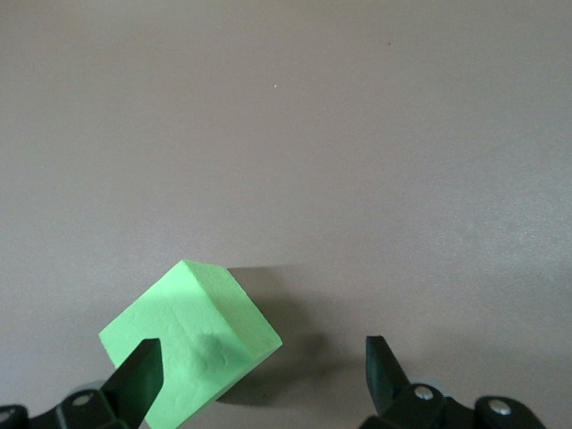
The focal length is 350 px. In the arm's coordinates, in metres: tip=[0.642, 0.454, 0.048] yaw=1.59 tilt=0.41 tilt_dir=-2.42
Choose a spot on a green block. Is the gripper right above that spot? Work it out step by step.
Green block: pixel (215, 335)
Spot straight below the gripper: (291, 328)
Error right in the picture: about -0.021 m
Error up in the picture: about 0.004 m
Picture right, in the arm's axes = (cos(yaw), sin(yaw)) = (cos(1.59), sin(1.59)) = (-0.019, 1.000)
Picture up, in the arm's axes = (-sin(yaw), cos(yaw)) = (-1.000, -0.019)
Move = error right * picture right + error up * picture up = -0.021 * (-0.019, 1.000) + 0.004 * (-1.000, -0.019) = (-0.004, -0.021) m
New position = tip + move = (0.642, 0.454) + (-0.004, -0.021) = (0.638, 0.433) m
Length of the move = sqrt((-0.004)^2 + (-0.021)^2) = 0.021 m
Lined up (within 0.02 m)? 0.021 >= 0.02, so no
